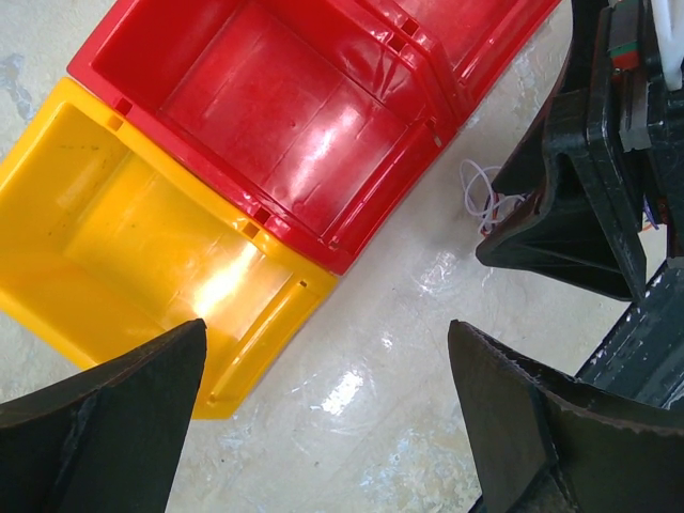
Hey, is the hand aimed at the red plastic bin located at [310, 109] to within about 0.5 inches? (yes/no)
no
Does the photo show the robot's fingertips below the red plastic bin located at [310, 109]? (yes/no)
yes
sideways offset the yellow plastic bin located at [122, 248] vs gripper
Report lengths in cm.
left by 15.0 centimetres
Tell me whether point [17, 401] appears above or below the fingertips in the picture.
below
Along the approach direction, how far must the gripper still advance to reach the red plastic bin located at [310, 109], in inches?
7.4 inches
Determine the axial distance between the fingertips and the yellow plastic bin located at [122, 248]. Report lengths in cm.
11.9 centimetres
